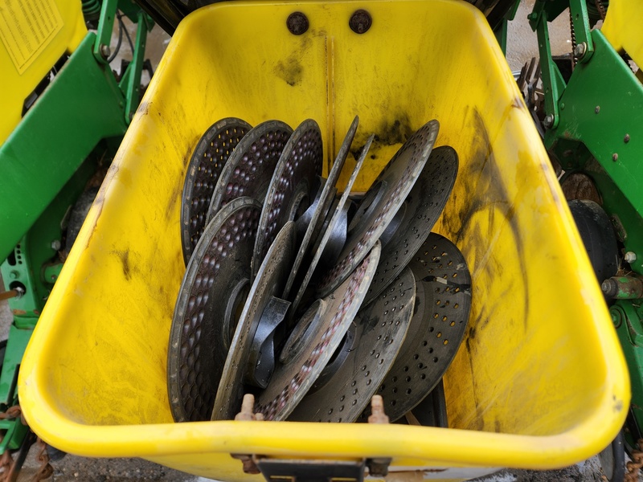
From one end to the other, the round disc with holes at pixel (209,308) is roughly 0.24 m.
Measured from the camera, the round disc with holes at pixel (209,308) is 0.62 m away.
